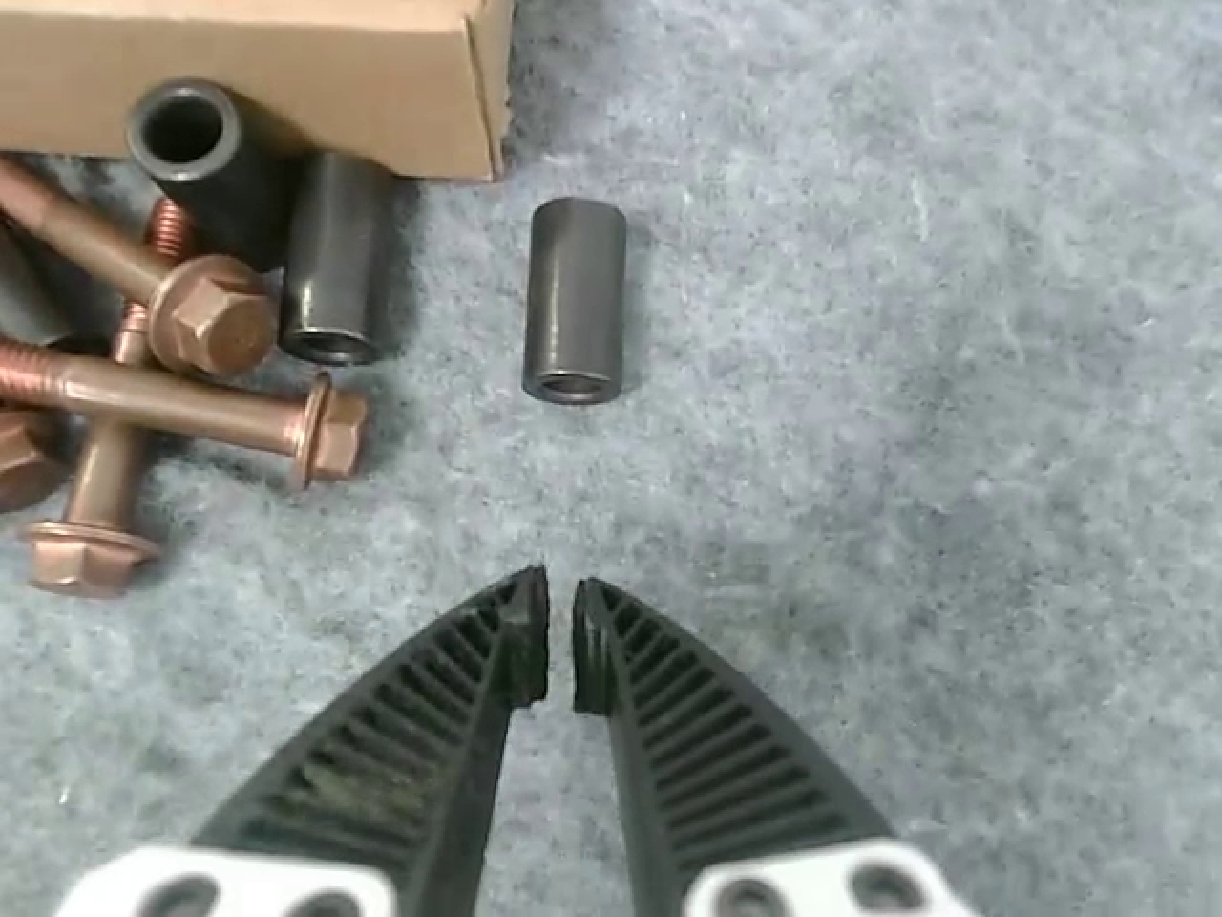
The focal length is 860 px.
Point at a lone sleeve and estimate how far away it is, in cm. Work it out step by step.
Location: (575, 298)
Edges: (570, 404), (582, 198)
Size in pixels = sqrt((582 - 570)^2 + (404 - 198)^2) = 206 px
Actual size: about 3.8 cm
Depth = focal length * actual size / size in pixels = 860 * 3.8 / 206 = 15.9 cm
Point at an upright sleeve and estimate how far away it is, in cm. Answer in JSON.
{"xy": [184, 130], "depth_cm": 14.5}
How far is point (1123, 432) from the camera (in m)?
0.169
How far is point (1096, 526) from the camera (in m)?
0.164
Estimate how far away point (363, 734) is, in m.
0.091
